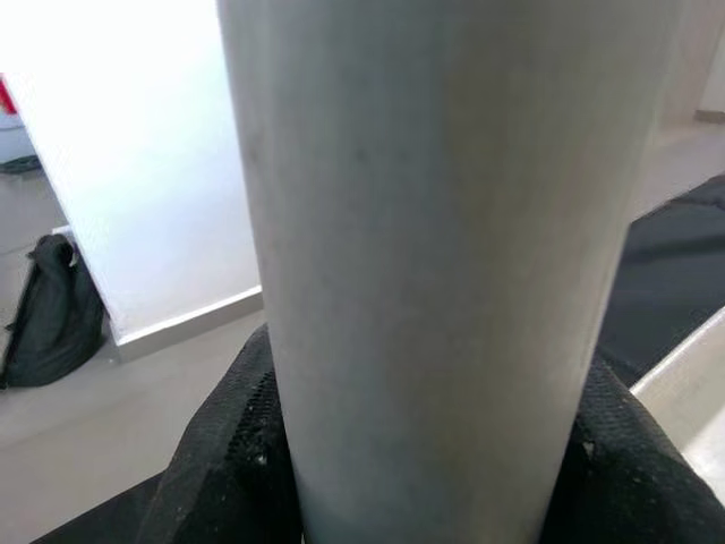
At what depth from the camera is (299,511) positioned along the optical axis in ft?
0.214

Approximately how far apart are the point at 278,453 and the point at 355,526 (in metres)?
0.014

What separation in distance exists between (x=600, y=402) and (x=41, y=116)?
1.036m

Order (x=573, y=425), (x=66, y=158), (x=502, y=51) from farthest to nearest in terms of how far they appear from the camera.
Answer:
(x=66, y=158) → (x=573, y=425) → (x=502, y=51)

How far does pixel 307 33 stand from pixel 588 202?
34mm

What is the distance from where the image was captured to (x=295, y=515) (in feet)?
0.212

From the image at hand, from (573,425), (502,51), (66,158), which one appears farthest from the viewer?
(66,158)

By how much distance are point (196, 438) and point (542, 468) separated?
0.046 meters

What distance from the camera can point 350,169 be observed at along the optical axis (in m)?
0.047

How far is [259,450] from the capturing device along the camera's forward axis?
5.9 centimetres

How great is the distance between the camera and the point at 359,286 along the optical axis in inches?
2.07

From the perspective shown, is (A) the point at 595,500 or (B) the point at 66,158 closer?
(A) the point at 595,500

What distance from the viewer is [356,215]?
0.161ft

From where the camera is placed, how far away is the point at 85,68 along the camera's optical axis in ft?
2.728

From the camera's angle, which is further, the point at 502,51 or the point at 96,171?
the point at 96,171

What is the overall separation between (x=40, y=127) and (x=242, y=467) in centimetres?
101.6

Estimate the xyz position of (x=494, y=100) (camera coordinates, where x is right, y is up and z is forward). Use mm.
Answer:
(12, 16, 43)

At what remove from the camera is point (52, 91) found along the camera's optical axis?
0.823 meters

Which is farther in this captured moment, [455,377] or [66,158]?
[66,158]

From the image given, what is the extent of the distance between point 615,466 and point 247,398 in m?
0.050

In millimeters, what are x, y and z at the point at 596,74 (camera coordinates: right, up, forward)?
(22, 18, 43)

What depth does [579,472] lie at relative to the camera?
2.36 inches

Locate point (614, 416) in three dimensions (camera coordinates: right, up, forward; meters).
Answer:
(0.034, -0.021, 0.062)
